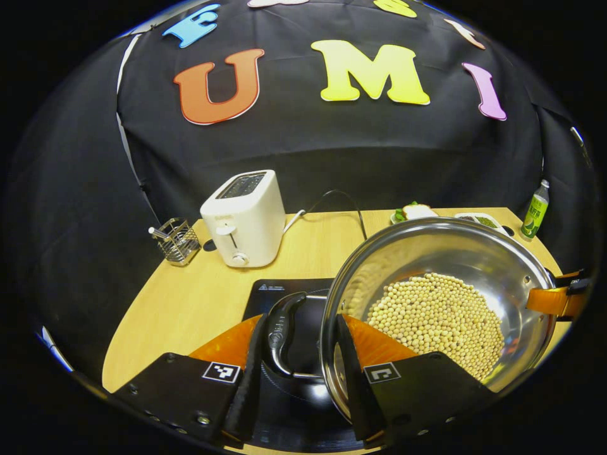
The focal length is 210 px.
Would you say the white toaster @ (244, 218) lies more than 0.8m from where the camera is? Write 1 for yes and 0 for no.
0

Depth estimate for the wooden counter @ (190, 304), please. In m, please.
0.319m

What's the distance from my viewpoint to the steel pot @ (450, 284) in m?
0.191m

I'd like the distance from the camera to the point at (232, 214). In m, please.
0.319m

the camera and the point at (367, 344) less than 0.039m apart? Write 1 for yes and 0 for no.
0

Quick one: depth of the point at (215, 151) in m?
0.536m

is the point at (388, 94) closer than 0.24m to the camera
Write 1 for yes and 0 for no.
0

Say which is more distant from the camera: the point at (456, 266) or the point at (219, 181).
the point at (219, 181)

